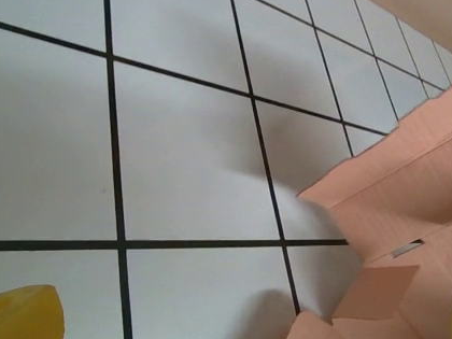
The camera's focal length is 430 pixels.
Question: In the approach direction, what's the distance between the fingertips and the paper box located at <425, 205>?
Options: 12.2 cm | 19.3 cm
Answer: 12.2 cm

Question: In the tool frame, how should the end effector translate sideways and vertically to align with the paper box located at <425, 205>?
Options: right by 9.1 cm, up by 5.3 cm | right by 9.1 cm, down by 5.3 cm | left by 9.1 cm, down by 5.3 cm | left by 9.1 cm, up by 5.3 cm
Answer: right by 9.1 cm, down by 5.3 cm

